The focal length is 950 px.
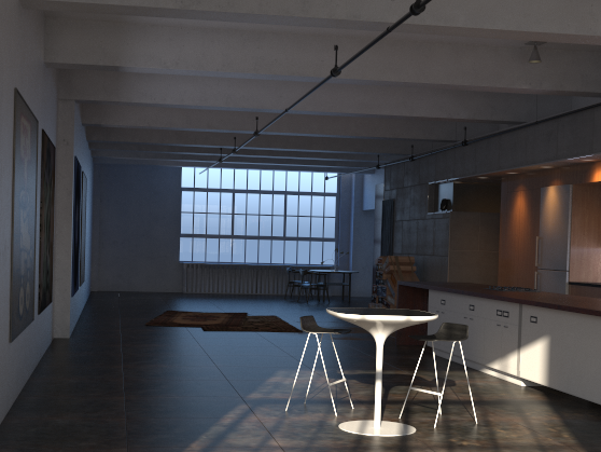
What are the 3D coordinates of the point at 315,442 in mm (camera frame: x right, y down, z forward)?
(109, 1610, 7032)

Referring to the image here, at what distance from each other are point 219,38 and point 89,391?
178 inches

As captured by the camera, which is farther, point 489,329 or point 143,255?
point 143,255

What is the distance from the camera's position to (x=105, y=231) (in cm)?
2666

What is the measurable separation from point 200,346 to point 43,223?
3128 mm

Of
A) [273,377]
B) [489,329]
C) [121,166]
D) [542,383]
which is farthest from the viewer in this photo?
[121,166]

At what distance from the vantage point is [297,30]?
11320 millimetres

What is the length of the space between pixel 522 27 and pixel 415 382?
3902 mm

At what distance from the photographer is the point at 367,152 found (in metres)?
20.5

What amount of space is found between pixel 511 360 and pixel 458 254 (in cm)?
694

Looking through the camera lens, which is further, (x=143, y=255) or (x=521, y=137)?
(x=143, y=255)

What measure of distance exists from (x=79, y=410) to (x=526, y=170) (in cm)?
927

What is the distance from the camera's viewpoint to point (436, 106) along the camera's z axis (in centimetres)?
1482

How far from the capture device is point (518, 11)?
8.89 metres

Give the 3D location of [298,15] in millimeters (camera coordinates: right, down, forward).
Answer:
(-21, -1841, 8498)

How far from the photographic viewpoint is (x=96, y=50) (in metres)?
11.0

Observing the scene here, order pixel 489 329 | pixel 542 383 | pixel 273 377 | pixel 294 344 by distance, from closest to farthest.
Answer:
pixel 542 383 < pixel 273 377 < pixel 489 329 < pixel 294 344

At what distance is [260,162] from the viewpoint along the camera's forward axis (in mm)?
23926

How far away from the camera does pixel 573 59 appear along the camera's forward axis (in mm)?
12130

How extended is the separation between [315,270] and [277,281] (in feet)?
6.72

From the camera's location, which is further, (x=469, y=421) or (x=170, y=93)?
(x=170, y=93)

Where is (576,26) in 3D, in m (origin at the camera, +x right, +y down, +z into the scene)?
(2.53, -1.82, 8.99)

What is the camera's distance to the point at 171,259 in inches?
1063
